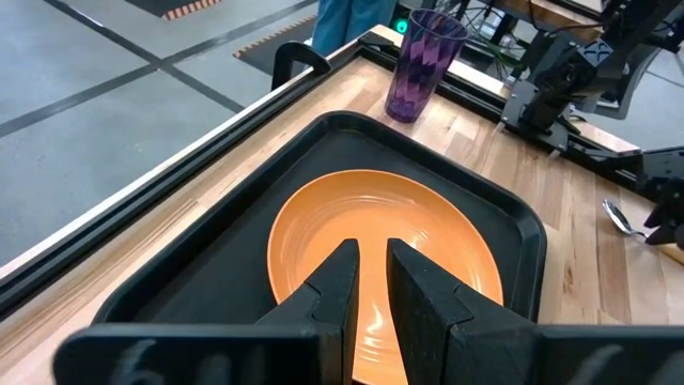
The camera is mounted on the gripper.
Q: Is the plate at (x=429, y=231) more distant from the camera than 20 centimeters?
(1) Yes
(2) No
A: (1) Yes
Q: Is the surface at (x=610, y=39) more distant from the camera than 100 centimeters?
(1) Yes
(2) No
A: (2) No
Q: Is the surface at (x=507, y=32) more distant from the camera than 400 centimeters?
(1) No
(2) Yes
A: (1) No
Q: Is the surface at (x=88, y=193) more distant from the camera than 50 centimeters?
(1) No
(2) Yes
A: (2) Yes
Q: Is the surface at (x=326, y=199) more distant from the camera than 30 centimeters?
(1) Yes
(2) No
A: (1) Yes
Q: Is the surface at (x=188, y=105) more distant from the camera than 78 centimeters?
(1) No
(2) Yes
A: (2) Yes
